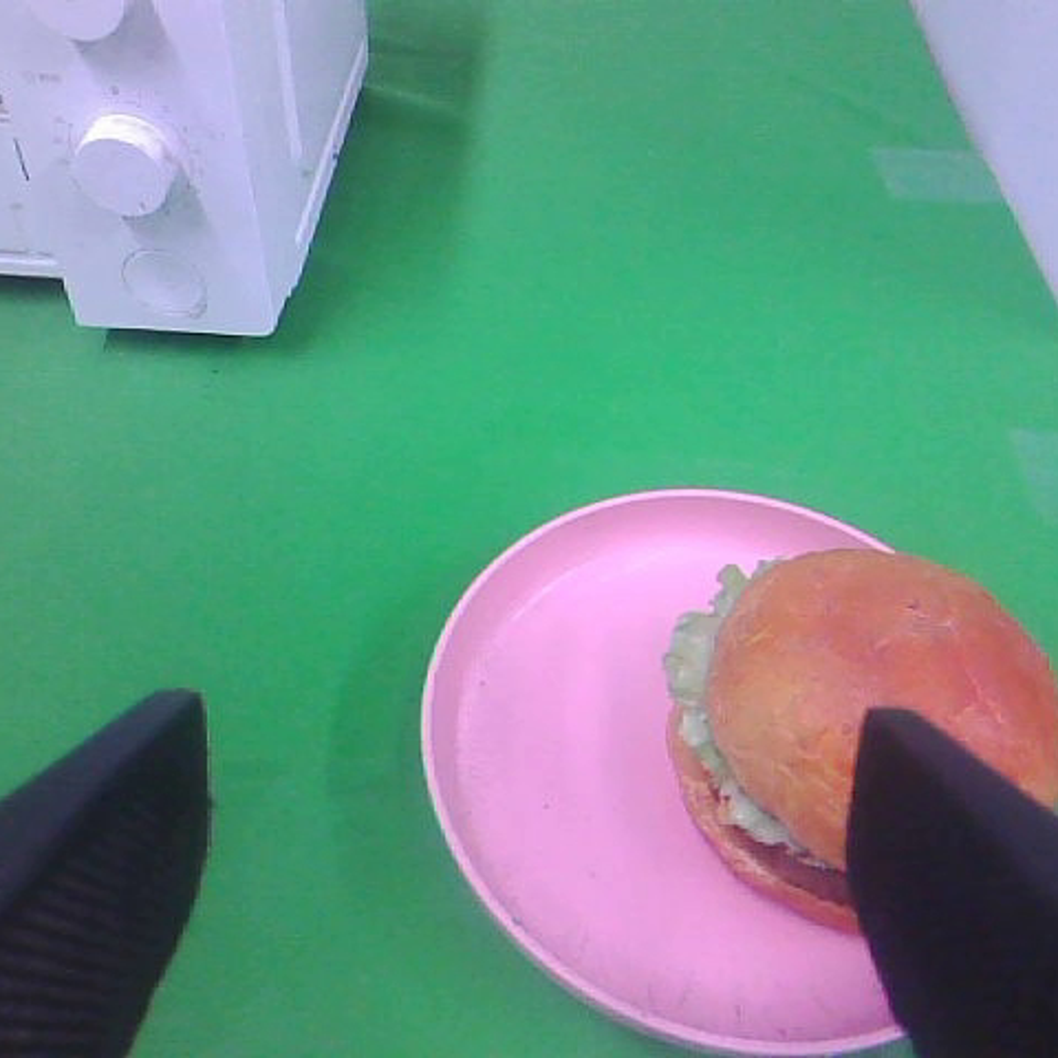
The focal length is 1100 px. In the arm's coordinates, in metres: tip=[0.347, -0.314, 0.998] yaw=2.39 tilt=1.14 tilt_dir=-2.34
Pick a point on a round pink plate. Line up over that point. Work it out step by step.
Round pink plate: pixel (545, 748)
Where the gripper would land: below the image
Gap right in the image ≈ 0.018 m
Gap up in the image ≈ 0.144 m
Image right, in the arm's axes = (cos(yaw), sin(yaw)) = (cos(2.39), sin(2.39)) = (-0.731, 0.683)
Image up, in the arm's axes = (-sin(yaw), cos(yaw)) = (-0.683, -0.731)
Move = gap right × image right + gap up × image up = 0.018 × (-0.731, 0.683) + 0.144 × (-0.683, -0.731) = (-0.112, -0.093) m
New position = tip + move = (0.347, -0.314) + (-0.112, -0.093) = (0.235, -0.407) m
Distance to move = √((-0.112)² + (-0.093)²) = 0.146 m
Lined up already (within 0.02 m)? 0.146 ≥ 0.02, so no
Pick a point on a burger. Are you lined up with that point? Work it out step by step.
Burger: pixel (873, 662)
Where the gripper would land: below the image
Gap right in the image ≈ 0.098 m
Gap up in the image ≈ 0.109 m
Image right, in the arm's axes = (cos(yaw), sin(yaw)) = (cos(2.39), sin(2.39)) = (-0.731, 0.683)
Image up, in the arm's axes = (-sin(yaw), cos(yaw)) = (-0.683, -0.731)
Move = gap right × image right + gap up × image up = 0.098 × (-0.731, 0.683) + 0.109 × (-0.683, -0.731) = (-0.146, -0.013) m
New position = tip + move = (0.347, -0.314) + (-0.146, -0.013) = (0.201, -0.327) m
Distance to move = √((-0.146)² + (-0.013)²) = 0.147 m
Lined up (within 0.02 m)? 0.147 ≥ 0.02, so no
